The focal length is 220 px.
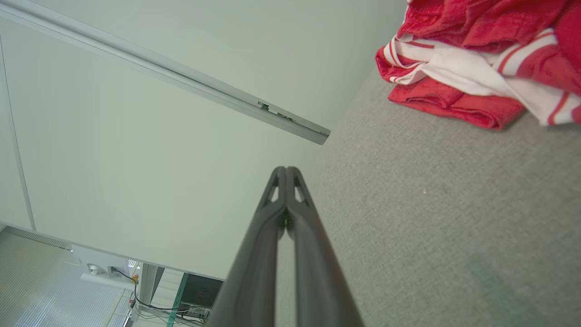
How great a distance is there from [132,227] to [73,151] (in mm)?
424

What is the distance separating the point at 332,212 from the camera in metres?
0.30

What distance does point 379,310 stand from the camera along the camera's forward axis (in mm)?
185

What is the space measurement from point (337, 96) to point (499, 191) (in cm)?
58.3

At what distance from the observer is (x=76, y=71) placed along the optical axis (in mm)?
620

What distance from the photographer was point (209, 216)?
3.196 feet

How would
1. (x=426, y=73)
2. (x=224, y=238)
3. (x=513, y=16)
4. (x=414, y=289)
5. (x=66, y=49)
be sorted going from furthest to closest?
(x=224, y=238) → (x=66, y=49) → (x=426, y=73) → (x=414, y=289) → (x=513, y=16)

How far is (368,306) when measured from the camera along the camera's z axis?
196 mm

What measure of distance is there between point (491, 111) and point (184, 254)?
1304 mm

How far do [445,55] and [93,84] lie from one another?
2.807 feet

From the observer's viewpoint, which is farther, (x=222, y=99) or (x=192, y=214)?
(x=192, y=214)

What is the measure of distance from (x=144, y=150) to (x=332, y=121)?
65.7 centimetres

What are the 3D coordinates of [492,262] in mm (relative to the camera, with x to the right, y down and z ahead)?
(122, 61, 127)

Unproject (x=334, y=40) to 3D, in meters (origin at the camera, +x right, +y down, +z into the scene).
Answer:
(0.123, -0.319, 0.586)

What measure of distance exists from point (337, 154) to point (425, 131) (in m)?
0.17

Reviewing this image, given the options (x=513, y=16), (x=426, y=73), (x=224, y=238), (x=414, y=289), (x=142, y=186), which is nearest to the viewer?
(x=513, y=16)

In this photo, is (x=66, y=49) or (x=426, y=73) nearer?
(x=426, y=73)

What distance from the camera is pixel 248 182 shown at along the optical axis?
865 millimetres

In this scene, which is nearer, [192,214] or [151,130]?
[151,130]

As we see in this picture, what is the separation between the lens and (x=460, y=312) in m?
0.13

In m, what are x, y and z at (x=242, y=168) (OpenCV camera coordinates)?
(-0.171, 0.028, 0.828)

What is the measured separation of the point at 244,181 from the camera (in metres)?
0.86

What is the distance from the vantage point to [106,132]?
735 mm
